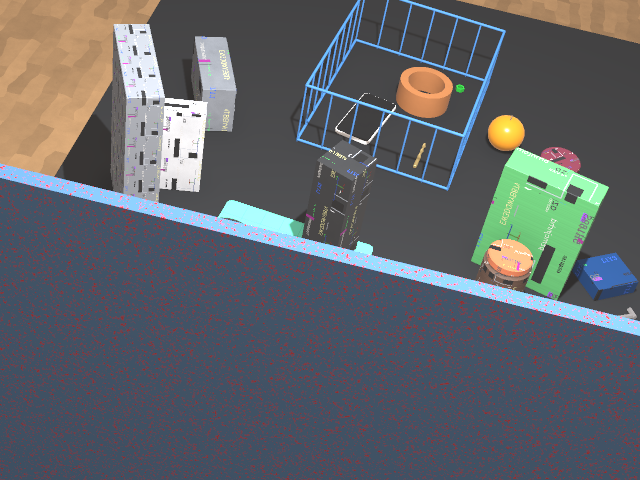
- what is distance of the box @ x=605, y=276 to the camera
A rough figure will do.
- The camera sees the box @ x=605, y=276 at a depth of 184 centimetres.
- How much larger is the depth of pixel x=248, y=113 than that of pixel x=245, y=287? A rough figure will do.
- The difference in camera distance, pixel x=248, y=113 minus pixel x=245, y=287, is 96 centimetres.
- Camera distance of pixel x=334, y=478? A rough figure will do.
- Pixel x=334, y=478 has a depth from the camera of 130 centimetres.
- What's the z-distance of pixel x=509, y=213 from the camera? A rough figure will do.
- The depth at pixel x=509, y=213 is 176 centimetres.
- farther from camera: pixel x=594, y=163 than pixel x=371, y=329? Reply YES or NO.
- YES.
